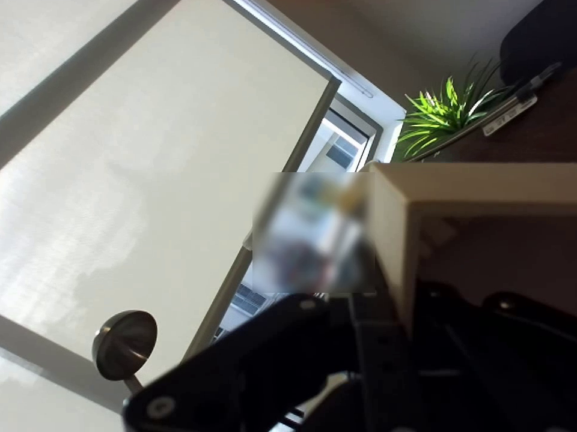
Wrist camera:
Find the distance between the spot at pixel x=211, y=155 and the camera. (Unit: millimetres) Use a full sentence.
The camera is separated from the spot at pixel x=211, y=155 by 1374 mm.

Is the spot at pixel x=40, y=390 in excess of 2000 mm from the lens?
no

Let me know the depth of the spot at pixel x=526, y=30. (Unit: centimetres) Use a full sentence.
The depth of the spot at pixel x=526, y=30 is 175.4 cm.

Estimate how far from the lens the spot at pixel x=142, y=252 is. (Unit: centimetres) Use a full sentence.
The spot at pixel x=142, y=252 lies at roughly 115.8 cm from the camera.

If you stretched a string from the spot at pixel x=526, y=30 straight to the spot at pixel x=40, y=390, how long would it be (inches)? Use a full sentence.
A string stretched from the spot at pixel x=526, y=30 to the spot at pixel x=40, y=390 would measure 79.8 in.

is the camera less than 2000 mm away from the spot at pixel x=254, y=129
yes

